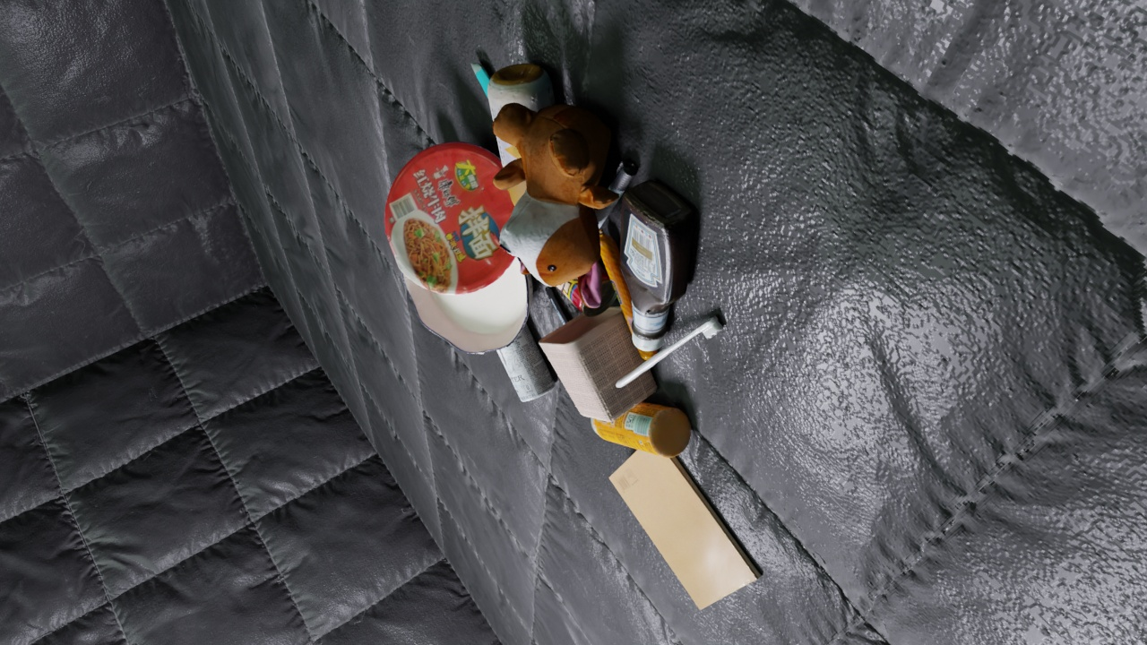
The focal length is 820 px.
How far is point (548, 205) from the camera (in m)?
0.768
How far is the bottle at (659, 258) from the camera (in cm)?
82.6
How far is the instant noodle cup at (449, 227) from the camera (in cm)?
106.0
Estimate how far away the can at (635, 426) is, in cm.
99.4
